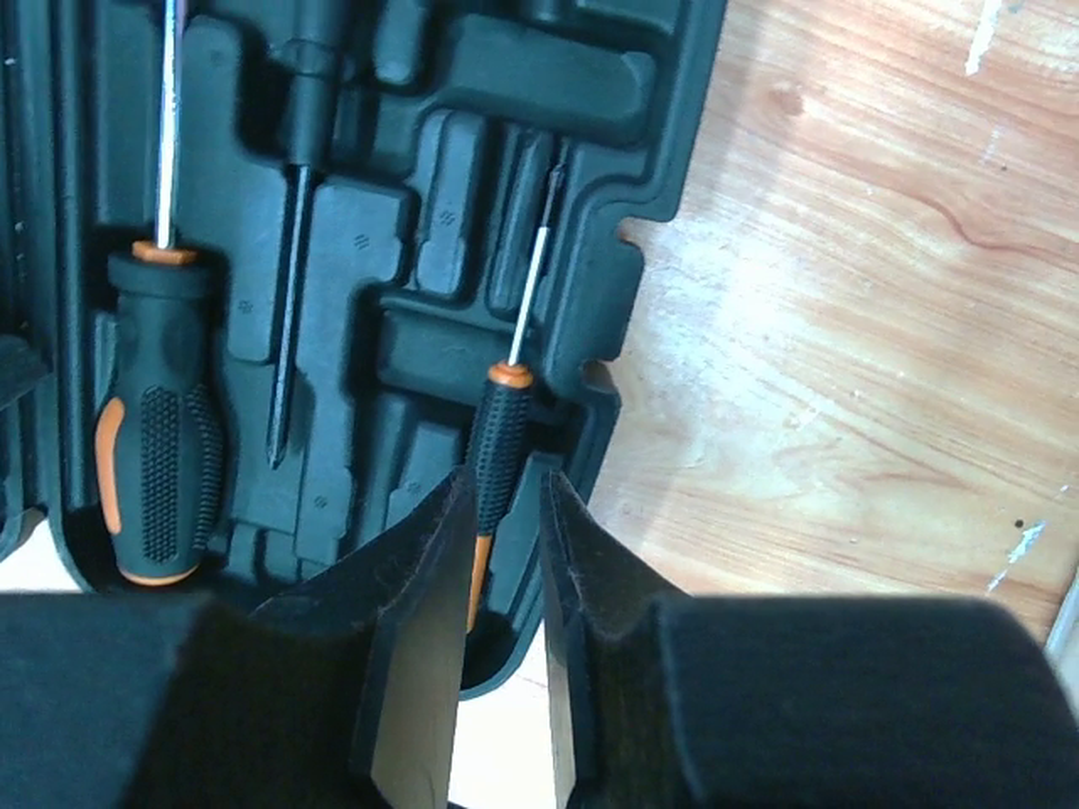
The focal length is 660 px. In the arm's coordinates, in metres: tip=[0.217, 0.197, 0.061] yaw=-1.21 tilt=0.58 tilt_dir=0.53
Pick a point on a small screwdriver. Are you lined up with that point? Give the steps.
Small screwdriver: at (496, 442)
Going straight down, the gripper lands at: (515, 460)
Offset right in the picture ≈ -0.005 m
Offset up in the picture ≈ 0.005 m
Picture right, in the arm's axes = (cos(yaw), sin(yaw)) = (cos(-1.21), sin(-1.21)) = (0.353, -0.936)
Picture up, in the arm's axes = (-sin(yaw), cos(yaw)) = (0.936, 0.353)
Move = offset right × picture right + offset up × picture up = -0.005 × (0.353, -0.936) + 0.005 × (0.936, 0.353) = (0.003, 0.006) m
Target = tip + move = (0.217, 0.197) + (0.003, 0.006) = (0.220, 0.203) m
Length of the move = √(0.003² + 0.006²) = 0.007 m
Lined up (within 0.02 m)? 0.007 < 0.02, so yes
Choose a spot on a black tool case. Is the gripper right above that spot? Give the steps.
Black tool case: at (466, 93)
Going straight down, the gripper lands at: (515, 460)
Offset right in the picture ≈ -0.014 m
Offset up in the picture ≈ 0.087 m
Picture right, in the arm's axes = (cos(yaw), sin(yaw)) = (cos(-1.21), sin(-1.21)) = (0.353, -0.936)
Picture up, in the arm's axes = (-sin(yaw), cos(yaw)) = (0.936, 0.353)
Move = offset right × picture right + offset up × picture up = -0.014 × (0.353, -0.936) + 0.087 × (0.936, 0.353) = (0.076, 0.044) m
Target = tip + move = (0.217, 0.197) + (0.076, 0.044) = (0.293, 0.241) m
Length of the move = √(0.076² + 0.044²) = 0.088 m
Lined up (within 0.02 m)? 0.088 ≥ 0.02, so no
